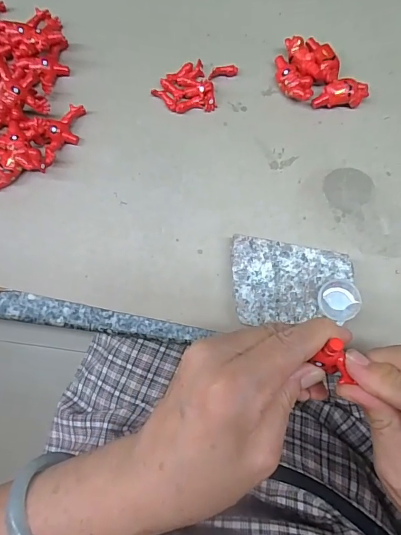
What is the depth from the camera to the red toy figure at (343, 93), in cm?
28.0
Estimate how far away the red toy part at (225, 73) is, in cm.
29.4
